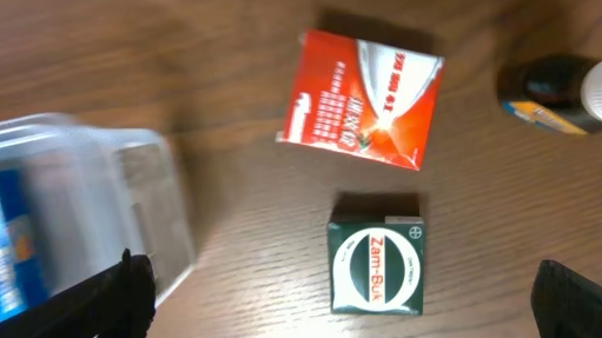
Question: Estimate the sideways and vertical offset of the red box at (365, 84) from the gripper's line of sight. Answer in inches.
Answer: 0.5 inches to the right / 0.4 inches up.

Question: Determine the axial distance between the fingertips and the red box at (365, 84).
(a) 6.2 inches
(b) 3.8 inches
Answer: (a) 6.2 inches

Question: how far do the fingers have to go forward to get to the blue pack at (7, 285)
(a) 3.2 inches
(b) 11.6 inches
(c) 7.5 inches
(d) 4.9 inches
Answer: (d) 4.9 inches

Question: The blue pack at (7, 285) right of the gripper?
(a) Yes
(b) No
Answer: (b) No

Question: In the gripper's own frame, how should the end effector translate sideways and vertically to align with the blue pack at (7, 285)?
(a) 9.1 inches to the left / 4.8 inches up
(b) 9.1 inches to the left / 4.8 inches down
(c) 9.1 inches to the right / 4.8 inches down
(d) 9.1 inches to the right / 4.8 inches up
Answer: (b) 9.1 inches to the left / 4.8 inches down

